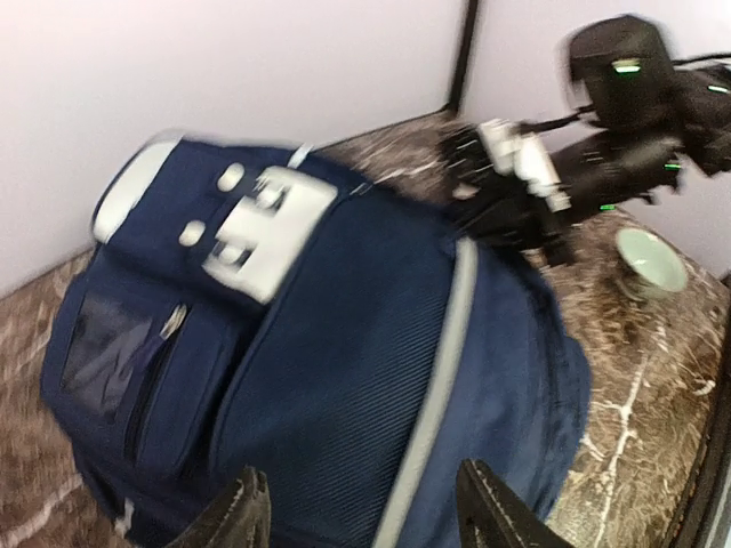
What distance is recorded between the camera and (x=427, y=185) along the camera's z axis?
0.585m

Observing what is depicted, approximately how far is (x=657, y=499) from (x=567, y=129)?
0.698m

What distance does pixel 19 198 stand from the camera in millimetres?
363

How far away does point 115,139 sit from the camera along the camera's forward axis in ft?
1.392

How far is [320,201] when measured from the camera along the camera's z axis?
282 millimetres

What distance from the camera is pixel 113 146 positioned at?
42.7 cm

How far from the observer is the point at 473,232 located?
28.1 cm

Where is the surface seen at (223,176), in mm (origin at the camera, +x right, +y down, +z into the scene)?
(-106, -80, 294)

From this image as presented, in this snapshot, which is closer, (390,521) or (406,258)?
(390,521)

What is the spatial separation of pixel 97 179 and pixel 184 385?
1.267 feet

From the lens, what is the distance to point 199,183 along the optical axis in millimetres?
289

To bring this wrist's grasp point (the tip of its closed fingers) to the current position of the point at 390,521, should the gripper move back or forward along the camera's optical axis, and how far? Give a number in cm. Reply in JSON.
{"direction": "forward", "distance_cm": 6.8}

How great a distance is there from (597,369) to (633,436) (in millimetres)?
87

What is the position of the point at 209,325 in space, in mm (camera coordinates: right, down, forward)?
(-90, 31, 230)

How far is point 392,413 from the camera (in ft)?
0.616

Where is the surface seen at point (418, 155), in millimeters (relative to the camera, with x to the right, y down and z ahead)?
(109, -209, 653)

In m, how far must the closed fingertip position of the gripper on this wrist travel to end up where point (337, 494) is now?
0.089

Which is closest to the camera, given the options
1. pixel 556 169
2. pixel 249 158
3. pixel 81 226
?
pixel 556 169

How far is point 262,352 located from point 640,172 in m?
0.272

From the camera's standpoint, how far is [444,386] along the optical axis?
0.643 feet

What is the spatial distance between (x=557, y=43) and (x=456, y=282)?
69.3 cm

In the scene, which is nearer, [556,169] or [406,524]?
[406,524]

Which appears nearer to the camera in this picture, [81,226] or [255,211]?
[255,211]

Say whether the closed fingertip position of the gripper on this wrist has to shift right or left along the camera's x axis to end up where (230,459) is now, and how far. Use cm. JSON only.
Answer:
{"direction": "left", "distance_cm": 6.4}

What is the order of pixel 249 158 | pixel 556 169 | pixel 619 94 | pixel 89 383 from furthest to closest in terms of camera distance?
pixel 249 158 → pixel 556 169 → pixel 89 383 → pixel 619 94

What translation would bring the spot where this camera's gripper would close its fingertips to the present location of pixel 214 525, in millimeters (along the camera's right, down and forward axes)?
(-30, -5, -30)

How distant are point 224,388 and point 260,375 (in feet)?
0.087
